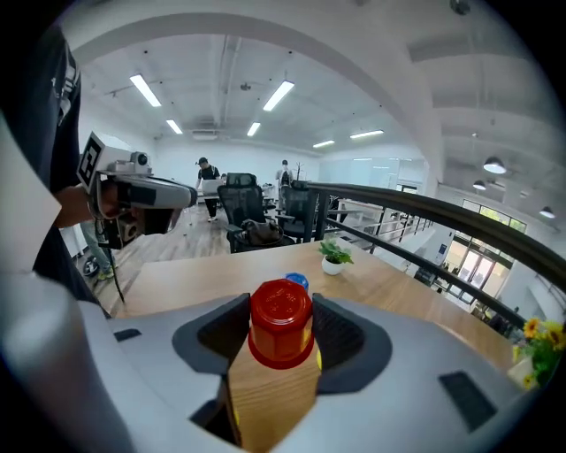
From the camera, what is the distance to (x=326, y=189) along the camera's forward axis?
2.658 feet

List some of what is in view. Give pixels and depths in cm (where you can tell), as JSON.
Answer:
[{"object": "upturned red cup", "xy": [281, 323], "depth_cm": 8.2}, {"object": "small potted plant", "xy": [335, 256], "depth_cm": 34.4}, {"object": "blue cup", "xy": [299, 280]}]

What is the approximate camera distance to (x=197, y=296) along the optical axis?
25.5 cm

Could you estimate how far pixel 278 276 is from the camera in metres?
0.350

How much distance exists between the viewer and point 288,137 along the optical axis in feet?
17.525

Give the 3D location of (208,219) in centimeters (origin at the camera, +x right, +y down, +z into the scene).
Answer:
(-197.0, -29.1, 332.1)

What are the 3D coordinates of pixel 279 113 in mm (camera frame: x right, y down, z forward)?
(-61, -4014, 3722)

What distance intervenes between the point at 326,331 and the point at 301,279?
162 millimetres

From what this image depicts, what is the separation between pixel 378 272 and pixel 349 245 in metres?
0.209

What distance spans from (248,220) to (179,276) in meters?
0.854

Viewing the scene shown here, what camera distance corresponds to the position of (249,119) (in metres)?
4.020

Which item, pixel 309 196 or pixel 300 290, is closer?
pixel 300 290

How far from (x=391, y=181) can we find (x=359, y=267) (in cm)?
512.8

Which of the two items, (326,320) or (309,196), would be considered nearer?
(326,320)

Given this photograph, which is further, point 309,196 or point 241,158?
point 241,158

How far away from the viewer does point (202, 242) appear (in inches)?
86.74

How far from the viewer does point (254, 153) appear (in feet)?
17.242

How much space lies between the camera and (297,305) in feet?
0.303
